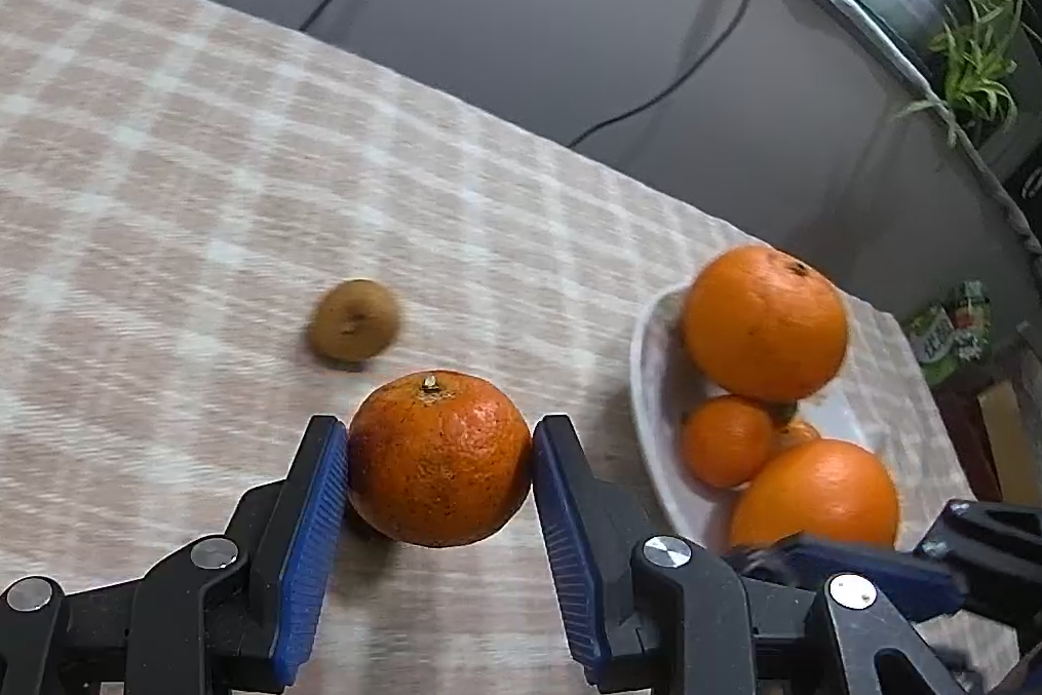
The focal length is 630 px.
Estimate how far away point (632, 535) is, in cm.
8.5
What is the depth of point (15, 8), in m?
0.217
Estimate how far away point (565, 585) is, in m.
0.087
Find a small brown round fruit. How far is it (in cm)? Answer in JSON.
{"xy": [352, 320], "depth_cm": 18.6}
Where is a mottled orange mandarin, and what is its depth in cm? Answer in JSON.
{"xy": [438, 460], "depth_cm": 11.6}
